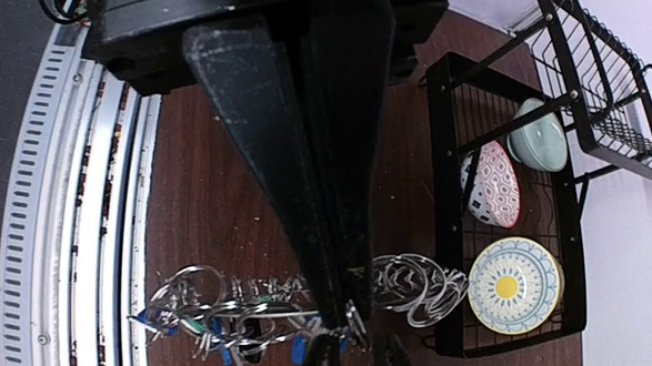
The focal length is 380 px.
### Were the photo reflected across its horizontal midline, where would the red-patterned bowl located at column 504, row 203 end up, left or right? Return JSON.
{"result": "right"}

### If the image were cropped to keep only x < width / 2, would the yellow-patterned plate located at column 514, row 277 be cut out? Return JSON.
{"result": "yes"}

